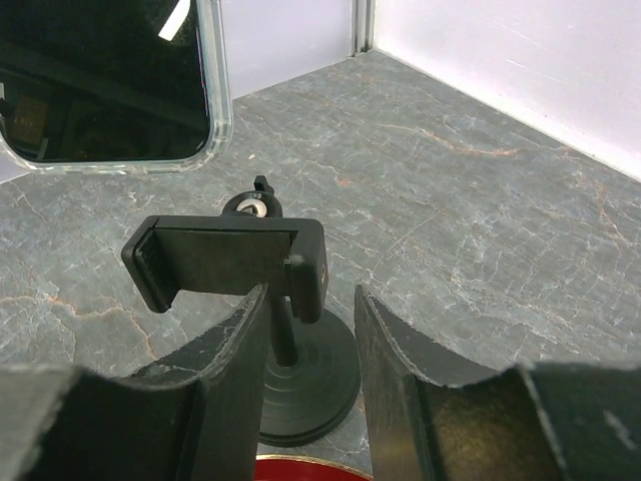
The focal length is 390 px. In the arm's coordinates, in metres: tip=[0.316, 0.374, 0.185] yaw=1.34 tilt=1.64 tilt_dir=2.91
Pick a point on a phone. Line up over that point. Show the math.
Phone: at (114, 85)
Going straight down, the gripper lands at: (320, 440)
Gap right in the picture ≈ -0.052 m
Gap up in the picture ≈ 0.016 m
Picture right, in the arm's axes = (cos(yaw), sin(yaw)) = (cos(1.34), sin(1.34)) = (0.229, 0.973)
Picture up, in the arm's axes = (-sin(yaw), cos(yaw)) = (-0.973, 0.229)
Move = gap right × picture right + gap up × picture up = -0.052 × (0.229, 0.973) + 0.016 × (-0.973, 0.229) = (-0.027, -0.047) m
Target = tip + move = (0.316, 0.374) + (-0.027, -0.047) = (0.289, 0.327) m
Distance to move = √((-0.027)² + (-0.047)²) = 0.054 m
Lined up to begin with (within 0.02 m)? 0.054 ≥ 0.02, so no
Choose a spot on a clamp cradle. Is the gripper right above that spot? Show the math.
Clamp cradle: at (241, 250)
Going straight down, the gripper lands at: (320, 440)
Gap right in the picture ≈ -0.030 m
Gap up in the picture ≈ 0.023 m
Picture right, in the arm's axes = (cos(yaw), sin(yaw)) = (cos(1.34), sin(1.34)) = (0.229, 0.973)
Picture up, in the arm's axes = (-sin(yaw), cos(yaw)) = (-0.973, 0.229)
Move = gap right × picture right + gap up × picture up = -0.030 × (0.229, 0.973) + 0.023 × (-0.973, 0.229) = (-0.029, -0.024) m
Target = tip + move = (0.316, 0.374) + (-0.029, -0.024) = (0.287, 0.350) m
Distance to move = √((-0.029)² + (-0.024)²) = 0.038 m
Lined up (within 0.02 m)? 0.038 ≥ 0.02, so no
